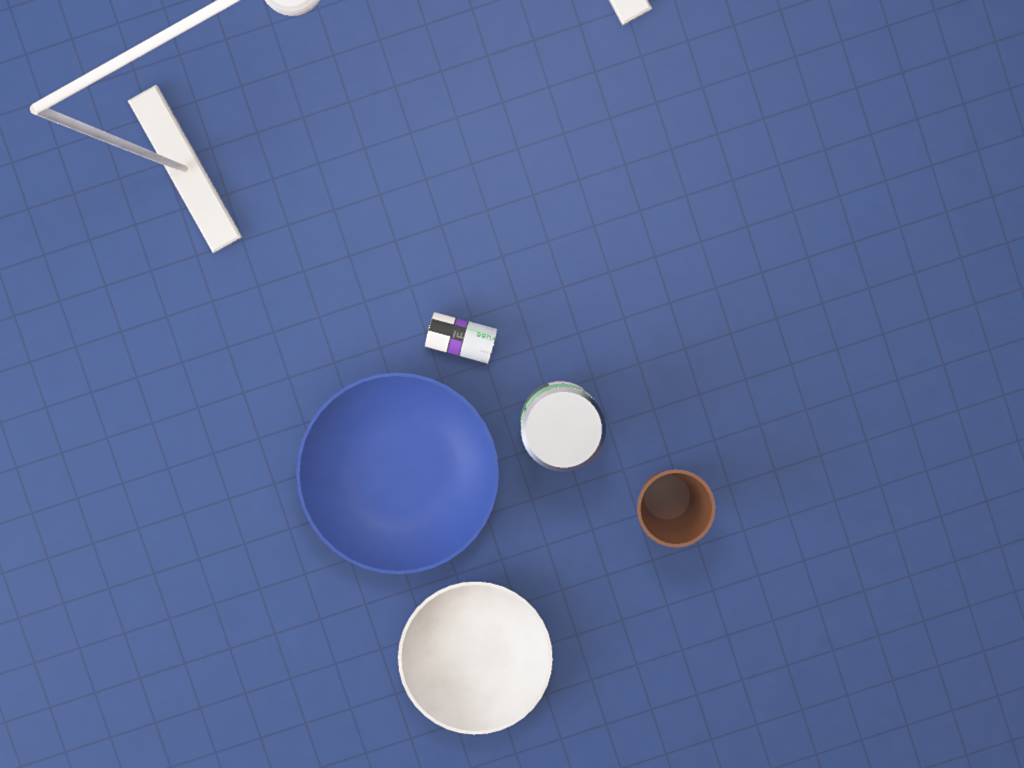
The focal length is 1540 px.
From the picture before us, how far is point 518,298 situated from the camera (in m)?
1.44

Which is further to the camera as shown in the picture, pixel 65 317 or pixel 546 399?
pixel 65 317

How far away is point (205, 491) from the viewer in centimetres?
145.1

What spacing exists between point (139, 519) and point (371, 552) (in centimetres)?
22.4

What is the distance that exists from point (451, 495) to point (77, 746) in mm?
431

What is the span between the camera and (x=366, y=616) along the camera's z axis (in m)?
1.46

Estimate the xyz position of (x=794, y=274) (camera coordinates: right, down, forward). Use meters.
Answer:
(0.264, -0.102, 1.439)

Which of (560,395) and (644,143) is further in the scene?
(644,143)

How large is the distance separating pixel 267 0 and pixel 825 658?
82.1cm

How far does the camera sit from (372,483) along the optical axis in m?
1.45

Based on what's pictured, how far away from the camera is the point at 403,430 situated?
1.44 meters

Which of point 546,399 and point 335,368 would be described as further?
point 335,368

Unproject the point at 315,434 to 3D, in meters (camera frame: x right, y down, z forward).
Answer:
(-0.181, 0.047, 1.419)

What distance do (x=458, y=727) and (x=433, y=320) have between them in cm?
37.9

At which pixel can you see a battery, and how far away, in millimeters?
[460, 337], 1410 millimeters

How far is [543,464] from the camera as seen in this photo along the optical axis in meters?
1.34

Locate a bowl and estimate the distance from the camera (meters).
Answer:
(397, 473), 1.446 meters

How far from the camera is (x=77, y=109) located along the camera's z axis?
143.2 cm

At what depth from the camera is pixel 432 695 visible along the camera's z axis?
1.44 metres
